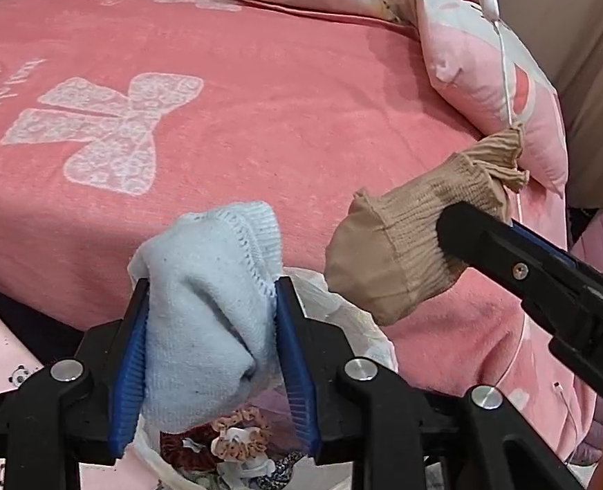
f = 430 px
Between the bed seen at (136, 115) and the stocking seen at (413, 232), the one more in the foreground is the stocking.
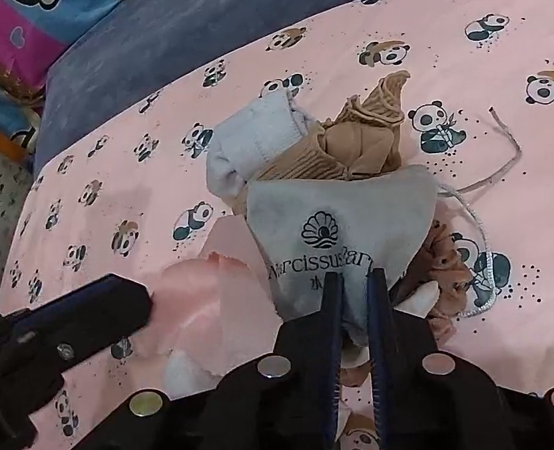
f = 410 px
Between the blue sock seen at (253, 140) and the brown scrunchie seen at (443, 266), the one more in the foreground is the brown scrunchie.
